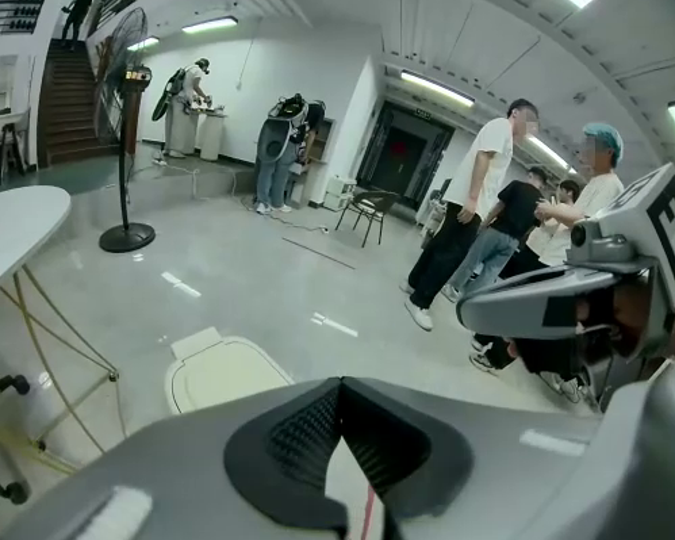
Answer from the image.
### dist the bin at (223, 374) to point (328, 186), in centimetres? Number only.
327.6

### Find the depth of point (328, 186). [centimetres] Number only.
320.5

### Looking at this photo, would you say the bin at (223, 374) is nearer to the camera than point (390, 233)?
yes

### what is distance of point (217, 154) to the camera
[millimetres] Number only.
2834

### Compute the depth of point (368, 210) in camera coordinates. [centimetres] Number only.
231.6

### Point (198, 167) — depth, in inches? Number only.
86.4

